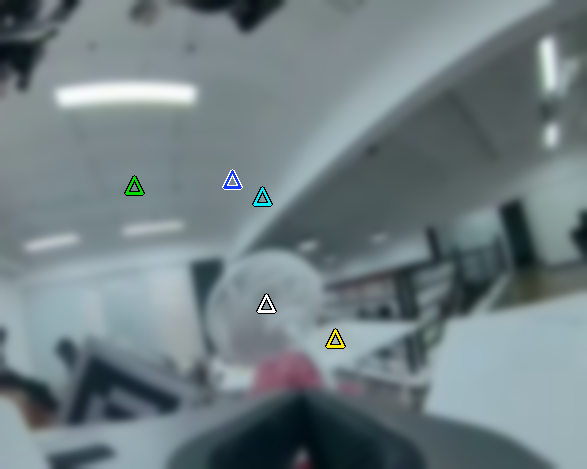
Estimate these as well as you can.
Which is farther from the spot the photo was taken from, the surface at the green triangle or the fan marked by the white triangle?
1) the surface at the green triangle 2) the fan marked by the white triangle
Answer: 1
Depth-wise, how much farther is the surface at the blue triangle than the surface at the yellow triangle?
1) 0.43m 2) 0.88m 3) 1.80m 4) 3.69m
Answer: 4
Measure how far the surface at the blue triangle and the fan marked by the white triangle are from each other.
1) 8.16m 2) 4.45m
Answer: 2
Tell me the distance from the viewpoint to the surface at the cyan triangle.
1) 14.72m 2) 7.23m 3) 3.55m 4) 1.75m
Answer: 3
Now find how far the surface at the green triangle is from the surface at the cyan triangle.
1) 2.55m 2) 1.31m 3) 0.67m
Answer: 1
